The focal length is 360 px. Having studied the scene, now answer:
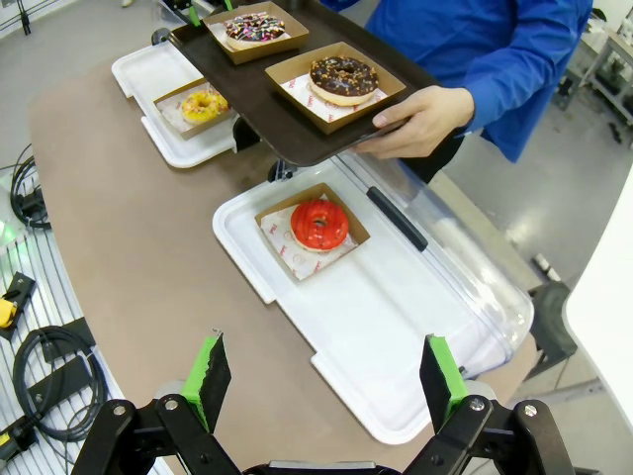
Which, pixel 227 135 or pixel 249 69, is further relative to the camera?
pixel 227 135

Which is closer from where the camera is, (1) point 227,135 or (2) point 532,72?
(2) point 532,72

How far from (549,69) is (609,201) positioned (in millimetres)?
2675

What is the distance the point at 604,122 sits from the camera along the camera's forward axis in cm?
286.0

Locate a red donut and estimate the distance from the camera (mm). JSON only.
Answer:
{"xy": [318, 226], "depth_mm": 563}

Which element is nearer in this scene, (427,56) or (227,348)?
(227,348)

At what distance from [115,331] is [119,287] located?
0.071 meters

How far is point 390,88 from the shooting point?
0.450 m

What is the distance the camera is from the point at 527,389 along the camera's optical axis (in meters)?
1.379

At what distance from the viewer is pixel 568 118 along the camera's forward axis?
2.652 metres

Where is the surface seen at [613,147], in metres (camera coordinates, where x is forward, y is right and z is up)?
(2.646, 3.024, 0.993)

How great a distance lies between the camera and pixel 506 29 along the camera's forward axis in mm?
512

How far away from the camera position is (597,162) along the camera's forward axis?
2.432 m

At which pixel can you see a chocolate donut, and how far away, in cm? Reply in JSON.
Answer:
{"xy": [343, 75], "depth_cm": 43.4}

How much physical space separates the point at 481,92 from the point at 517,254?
149.8 cm

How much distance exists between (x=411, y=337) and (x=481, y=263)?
179 millimetres

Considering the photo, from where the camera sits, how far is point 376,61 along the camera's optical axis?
0.508 meters

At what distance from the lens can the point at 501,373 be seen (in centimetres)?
52.4

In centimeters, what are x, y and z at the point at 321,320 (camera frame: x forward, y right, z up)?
(52.0, 0.7, -11.0)
